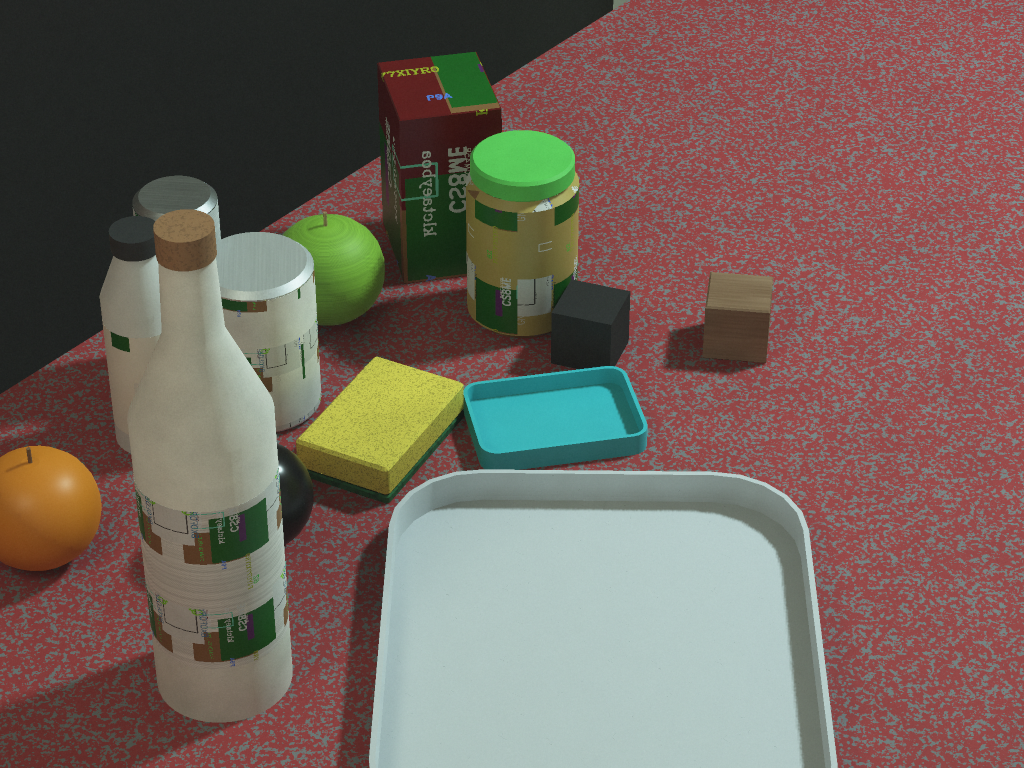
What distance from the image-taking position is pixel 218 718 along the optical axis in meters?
1.391

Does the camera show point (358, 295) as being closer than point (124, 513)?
No

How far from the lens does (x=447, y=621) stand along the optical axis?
1455 millimetres

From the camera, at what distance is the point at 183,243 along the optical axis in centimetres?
123.2

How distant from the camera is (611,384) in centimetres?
163.8

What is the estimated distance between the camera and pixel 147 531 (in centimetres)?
133.0

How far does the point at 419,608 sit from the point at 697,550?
0.172 metres

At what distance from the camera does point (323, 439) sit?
155.1 cm

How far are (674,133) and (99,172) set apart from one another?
47.3cm

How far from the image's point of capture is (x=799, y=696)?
55.31 inches

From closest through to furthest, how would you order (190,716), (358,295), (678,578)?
(190,716) → (678,578) → (358,295)

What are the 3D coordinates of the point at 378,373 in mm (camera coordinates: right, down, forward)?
(-85, -7, 1606)

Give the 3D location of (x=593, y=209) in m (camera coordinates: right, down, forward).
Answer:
(0.058, -0.125, 1.811)

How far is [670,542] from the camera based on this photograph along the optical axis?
1511 mm

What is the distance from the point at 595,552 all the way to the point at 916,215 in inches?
17.47

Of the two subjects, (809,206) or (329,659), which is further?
(809,206)

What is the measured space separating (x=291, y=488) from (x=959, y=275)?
532 millimetres
